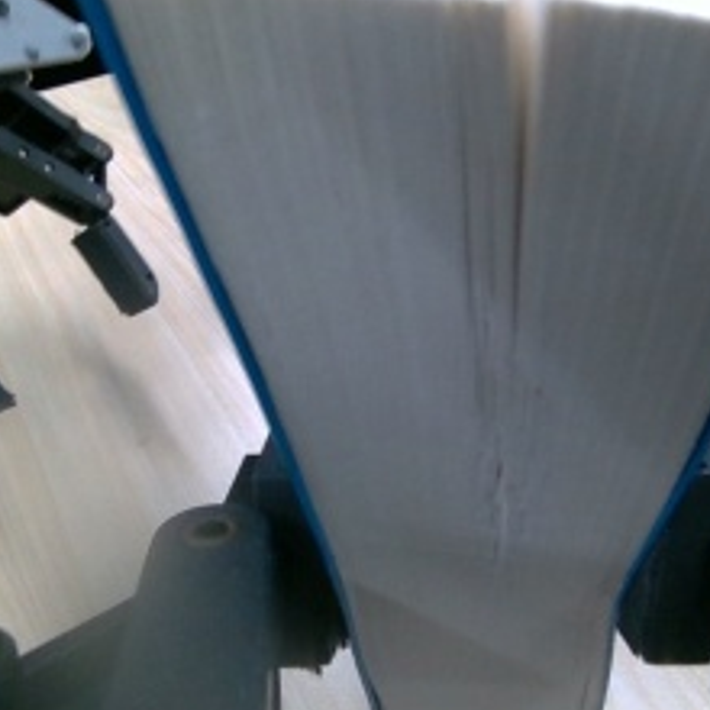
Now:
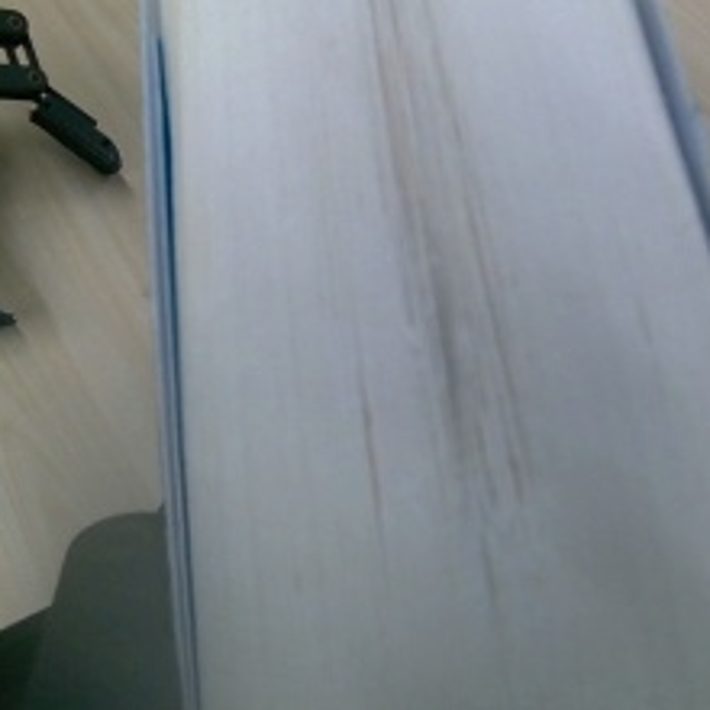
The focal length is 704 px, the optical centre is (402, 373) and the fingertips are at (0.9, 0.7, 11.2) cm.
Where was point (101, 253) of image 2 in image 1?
[102, 400]
